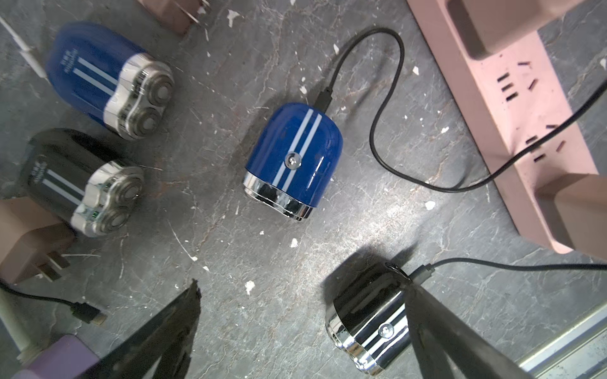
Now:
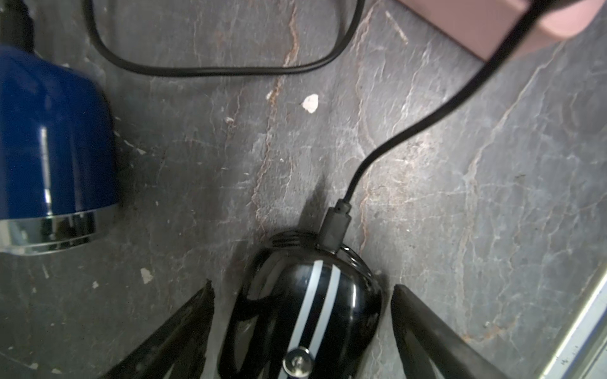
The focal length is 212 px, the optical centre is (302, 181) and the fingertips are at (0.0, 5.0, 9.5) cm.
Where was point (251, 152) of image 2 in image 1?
[388, 211]
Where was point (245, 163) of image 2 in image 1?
[381, 215]
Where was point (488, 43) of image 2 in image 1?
[526, 228]
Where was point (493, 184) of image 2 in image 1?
[493, 291]
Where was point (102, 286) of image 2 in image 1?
[265, 236]
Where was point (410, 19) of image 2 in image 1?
[495, 194]
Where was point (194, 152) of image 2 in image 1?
[358, 195]
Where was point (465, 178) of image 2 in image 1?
[482, 281]
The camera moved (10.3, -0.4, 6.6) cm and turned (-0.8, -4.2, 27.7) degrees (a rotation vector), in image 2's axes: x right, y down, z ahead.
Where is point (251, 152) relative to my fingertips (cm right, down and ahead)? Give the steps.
In image 1: (388, 211)
Lens distortion: small
Without the rotation = (388, 211) rotated by (0.8, 4.2, -27.7) degrees = (410, 160)
Parallax in x = 410 − 251 = 159 px
Pixels from centre = 410 − 302 = 108 px
Depth = (focal length × move right − pixels from centre × move ahead) ÷ parallax = (212 × 10.3 − 108 × 6.6) ÷ 159 = (2183.6 − 712.8) ÷ 159 = 1470.8 ÷ 159 = 9.3 cm
Right of the camera = (x − centre x) × depth ÷ focal length = (251 − 302) × 9.3 ÷ 212 = -2.2 cm
Down from the camera = (y − centre y) × depth ÷ focal length = (152 − 181) × 9.3 ÷ 212 = -1.3 cm
Offset = (right, down, depth) − fingertips = (-2.2, -1.3, 9.3) − (0.0, 5.0, 9.5) = (-2.2, -6.3, -0.2) cm
Would the fingertips close on that exact spot? no
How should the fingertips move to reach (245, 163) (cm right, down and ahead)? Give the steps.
In image 1: (381, 215)
Lens distortion: small
Without the rotation = (381, 215) rotated by (0.8, 4.2, -27.7) degrees = (405, 168)
Parallax in x = 405 − 245 = 160 px
Pixels from centre = 405 − 302 = 103 px
Depth = (focal length × move right − pixels from centre × move ahead) ÷ parallax = (212 × 10.3 − 103 × 6.6) ÷ 160 = (2183.6 − 679.8) ÷ 160 = 1503.8 ÷ 160 = 9.4 cm
Right of the camera = (x − centre x) × depth ÷ focal length = (245 − 302) × 9.4 ÷ 212 = -2.5 cm
Down from the camera = (y − centre y) × depth ÷ focal length = (163 − 181) × 9.4 ÷ 212 = -0.8 cm
Offset = (right, down, depth) − fingertips = (-2.5, -0.8, 9.4) − (0.0, 5.0, 9.5) = (-2.5, -5.8, -0.1) cm
Would the fingertips close on that exact spot? no
